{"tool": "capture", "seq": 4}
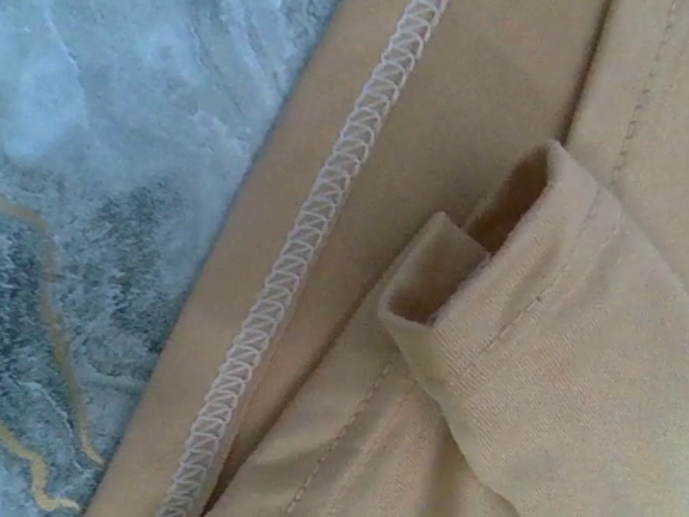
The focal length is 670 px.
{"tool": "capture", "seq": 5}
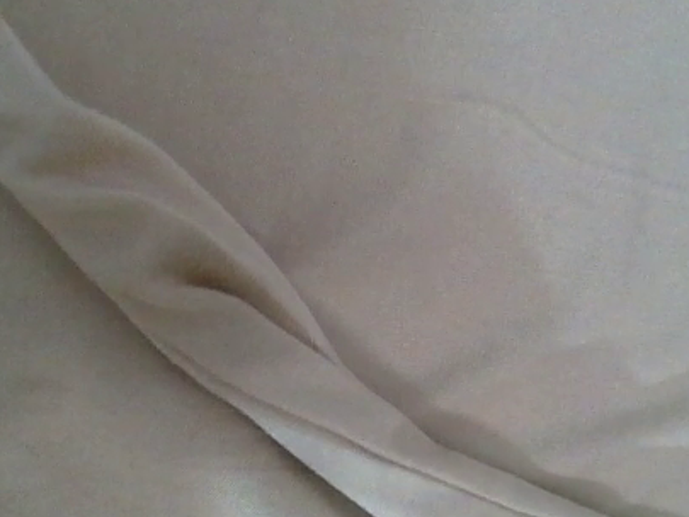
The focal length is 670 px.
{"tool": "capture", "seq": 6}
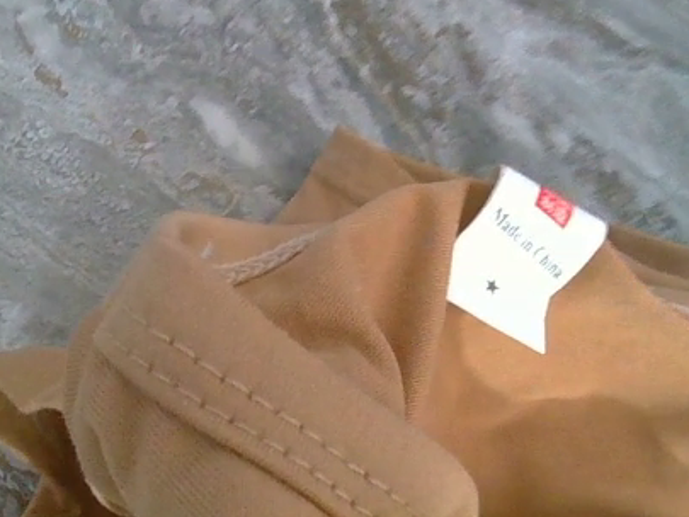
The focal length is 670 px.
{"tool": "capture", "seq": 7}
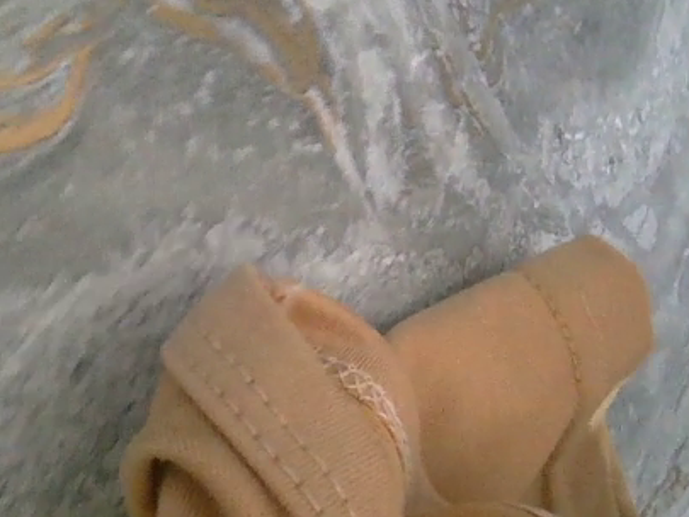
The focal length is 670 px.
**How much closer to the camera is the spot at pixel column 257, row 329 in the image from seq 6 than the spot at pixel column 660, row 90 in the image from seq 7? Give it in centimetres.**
10.8 centimetres

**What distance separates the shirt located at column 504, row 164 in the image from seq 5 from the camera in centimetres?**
15.2 centimetres

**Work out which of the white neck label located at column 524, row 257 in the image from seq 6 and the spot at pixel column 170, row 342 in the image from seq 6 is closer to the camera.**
The spot at pixel column 170, row 342 in the image from seq 6

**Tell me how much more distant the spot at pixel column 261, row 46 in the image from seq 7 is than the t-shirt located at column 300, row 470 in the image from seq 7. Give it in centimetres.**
3.8 centimetres

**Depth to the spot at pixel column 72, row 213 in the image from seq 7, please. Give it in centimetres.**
8.0 centimetres

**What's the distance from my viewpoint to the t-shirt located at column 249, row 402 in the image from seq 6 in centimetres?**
7.2 centimetres

